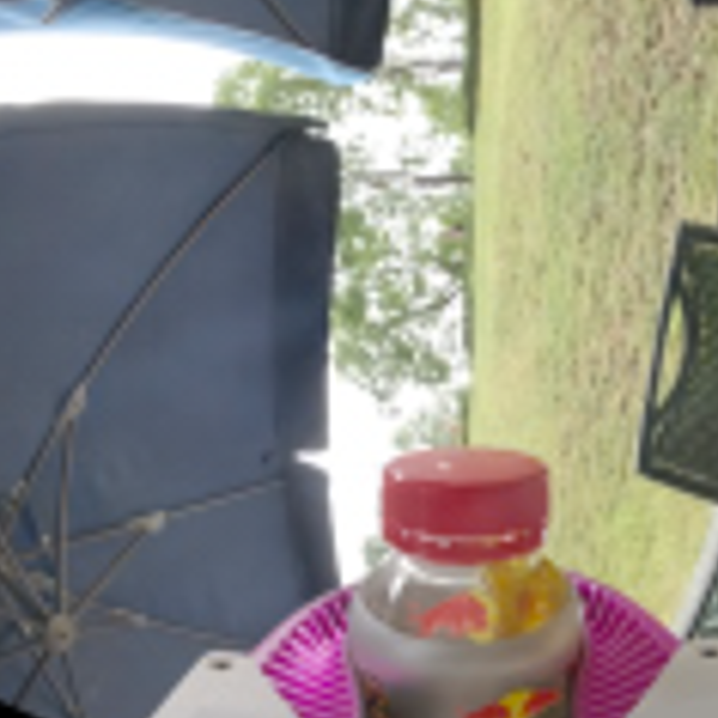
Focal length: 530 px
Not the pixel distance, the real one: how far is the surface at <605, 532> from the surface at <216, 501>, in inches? ~110.4 in
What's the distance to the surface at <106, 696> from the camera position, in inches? ~63.4 in
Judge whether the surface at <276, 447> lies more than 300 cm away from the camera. Nope
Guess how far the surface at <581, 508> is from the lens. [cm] ~377.3 cm
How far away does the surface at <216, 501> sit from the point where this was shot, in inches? ~76.0 in
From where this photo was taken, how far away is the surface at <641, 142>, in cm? ~276.7 cm
